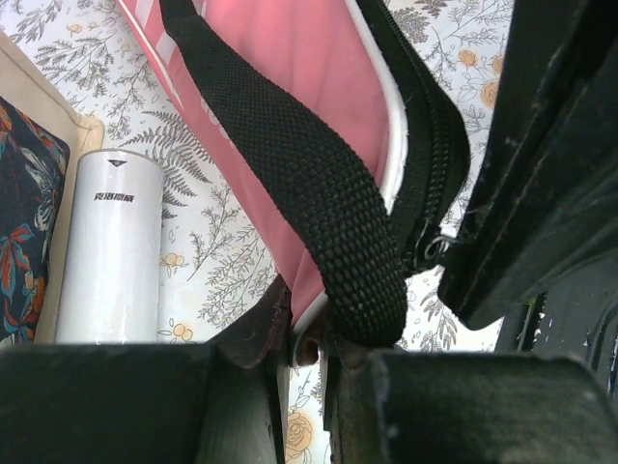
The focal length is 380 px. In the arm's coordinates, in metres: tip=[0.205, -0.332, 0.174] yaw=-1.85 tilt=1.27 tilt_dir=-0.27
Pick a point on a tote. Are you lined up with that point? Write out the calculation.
Tote: pixel (273, 110)
Going straight down, the gripper lands at: (305, 284)
Gap right in the picture ≈ -0.006 m
Gap up in the picture ≈ 0.022 m
Picture right, in the arm's axes = (cos(yaw), sin(yaw)) = (cos(-1.85), sin(-1.85)) = (-0.276, -0.961)
Picture up, in the arm's axes = (-sin(yaw), cos(yaw)) = (0.961, -0.276)
Move = gap right × picture right + gap up × picture up = -0.006 × (-0.276, -0.961) + 0.022 × (0.961, -0.276) = (0.023, 0.000) m
Goal = tip + move = (0.205, -0.332) + (0.023, 0.000) = (0.228, -0.332) m
Distance to move = √(0.023² + 0.000²) = 0.023 m
Lined up (within 0.02 m)? 0.023 ≥ 0.02, so no
